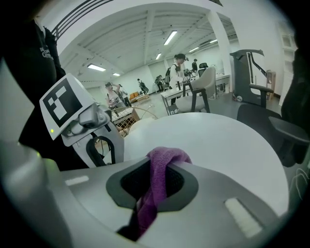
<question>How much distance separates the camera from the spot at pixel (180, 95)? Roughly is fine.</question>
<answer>around 130 centimeters</answer>
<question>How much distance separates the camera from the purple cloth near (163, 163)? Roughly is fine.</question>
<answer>around 8 centimeters</answer>
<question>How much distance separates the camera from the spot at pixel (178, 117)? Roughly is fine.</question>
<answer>around 27 centimeters</answer>
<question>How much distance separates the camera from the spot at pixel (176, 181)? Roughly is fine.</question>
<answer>around 6 centimeters</answer>
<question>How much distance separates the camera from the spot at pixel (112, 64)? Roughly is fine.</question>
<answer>around 314 centimeters</answer>
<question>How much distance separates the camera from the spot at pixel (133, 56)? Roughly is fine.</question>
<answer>around 313 centimeters</answer>
